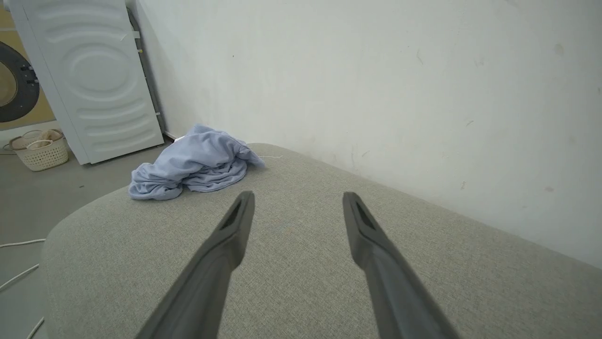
The garment — real length? Measure in mm. Just the number. 216
Can you estimate how wide the garment actually is? Measure in mm. Just the number. 112
How much is the distance from the woven basket to the garment? Measure in mm. Just the number. 1520
